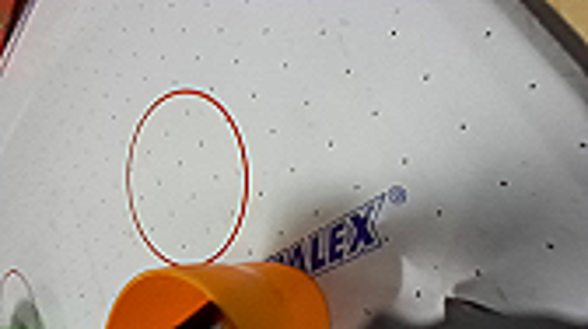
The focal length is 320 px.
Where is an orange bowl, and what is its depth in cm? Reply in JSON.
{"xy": [218, 295], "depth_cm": 11.1}
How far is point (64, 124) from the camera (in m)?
0.317
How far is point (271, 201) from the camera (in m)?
0.179
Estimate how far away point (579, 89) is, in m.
0.107
